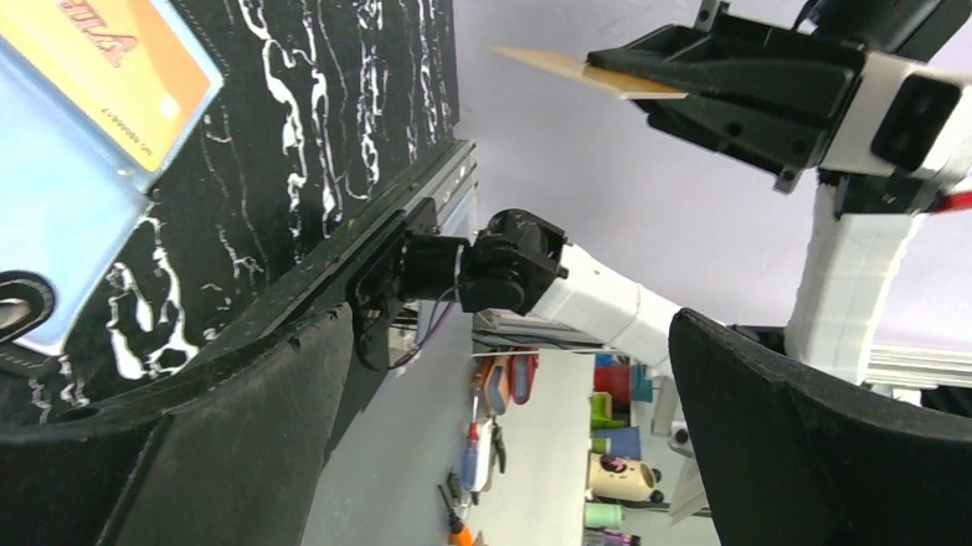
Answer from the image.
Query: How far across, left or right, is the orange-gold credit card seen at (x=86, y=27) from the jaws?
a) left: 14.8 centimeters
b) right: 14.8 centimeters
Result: a
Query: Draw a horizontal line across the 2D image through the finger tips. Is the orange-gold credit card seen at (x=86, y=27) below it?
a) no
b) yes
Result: a
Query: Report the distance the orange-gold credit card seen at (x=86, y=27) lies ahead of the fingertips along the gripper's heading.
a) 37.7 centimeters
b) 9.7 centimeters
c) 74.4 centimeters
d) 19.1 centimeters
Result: b
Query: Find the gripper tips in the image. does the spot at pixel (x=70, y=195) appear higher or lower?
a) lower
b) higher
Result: b
